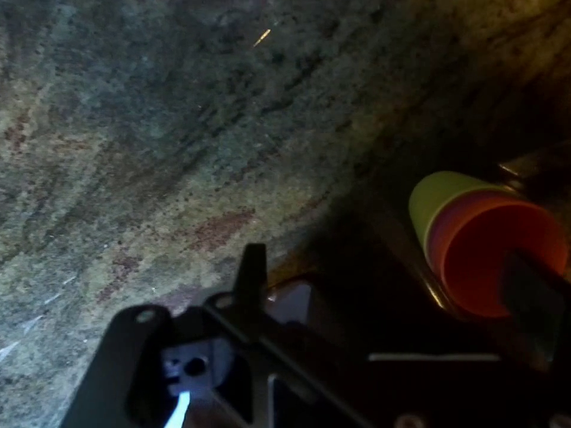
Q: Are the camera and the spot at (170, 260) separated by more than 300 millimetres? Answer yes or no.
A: yes
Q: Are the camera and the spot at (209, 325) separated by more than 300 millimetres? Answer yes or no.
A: no
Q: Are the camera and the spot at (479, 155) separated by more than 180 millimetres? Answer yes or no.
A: yes
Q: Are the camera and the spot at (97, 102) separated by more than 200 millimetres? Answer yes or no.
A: yes
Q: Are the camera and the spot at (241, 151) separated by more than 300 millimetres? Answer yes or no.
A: yes
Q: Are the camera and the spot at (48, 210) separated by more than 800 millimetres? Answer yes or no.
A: no
